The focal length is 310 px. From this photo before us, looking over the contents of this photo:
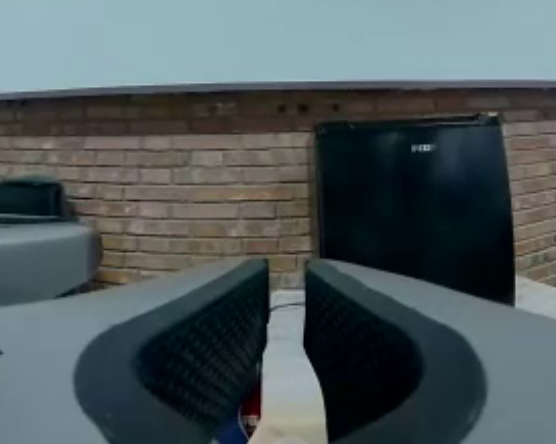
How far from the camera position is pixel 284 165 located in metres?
1.03

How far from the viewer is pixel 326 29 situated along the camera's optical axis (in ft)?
2.79

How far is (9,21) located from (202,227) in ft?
3.77

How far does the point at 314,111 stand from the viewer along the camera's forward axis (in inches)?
39.90

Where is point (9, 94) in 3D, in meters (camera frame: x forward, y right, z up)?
(0.891, -1.032, 0.391)

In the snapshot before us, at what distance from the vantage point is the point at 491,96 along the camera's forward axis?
99.6cm

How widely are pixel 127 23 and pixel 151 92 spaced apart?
0.863ft

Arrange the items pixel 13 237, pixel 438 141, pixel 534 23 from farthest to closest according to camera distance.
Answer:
pixel 534 23, pixel 438 141, pixel 13 237

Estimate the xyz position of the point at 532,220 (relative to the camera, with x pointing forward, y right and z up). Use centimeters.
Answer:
(104.9, 99.5, -6.7)

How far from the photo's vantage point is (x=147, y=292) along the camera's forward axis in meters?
0.09

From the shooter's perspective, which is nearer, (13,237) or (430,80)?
(13,237)

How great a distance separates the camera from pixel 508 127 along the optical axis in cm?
100.8

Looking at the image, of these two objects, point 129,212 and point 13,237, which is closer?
point 13,237

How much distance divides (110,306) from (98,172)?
3.775ft

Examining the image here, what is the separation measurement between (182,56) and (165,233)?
598 millimetres

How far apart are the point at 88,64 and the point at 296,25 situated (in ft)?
2.40

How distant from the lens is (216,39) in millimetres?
853

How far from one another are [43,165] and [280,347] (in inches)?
41.61

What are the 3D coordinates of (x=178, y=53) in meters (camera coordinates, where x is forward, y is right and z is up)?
(0.858, -0.332, 0.518)

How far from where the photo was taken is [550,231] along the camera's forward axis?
1.05 m

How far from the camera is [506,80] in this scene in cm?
87.5

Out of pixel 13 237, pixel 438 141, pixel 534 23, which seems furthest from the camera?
pixel 534 23

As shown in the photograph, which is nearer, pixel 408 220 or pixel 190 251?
pixel 408 220
